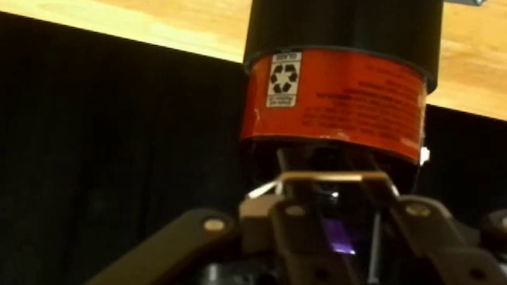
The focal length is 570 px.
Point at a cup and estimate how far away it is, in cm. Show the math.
Location: (338, 99)
Edges: (243, 115), (423, 123)
Apparent size = √((423 - 243)² + (123 - 115)²) = 180 px
True size ≈ 6.7 cm
Depth = focal length · true size / apparent size = 570 · 6.7 / 180 = 21.2 cm
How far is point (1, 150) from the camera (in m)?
0.60
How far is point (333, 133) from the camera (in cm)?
19.6
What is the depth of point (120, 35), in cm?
45.3
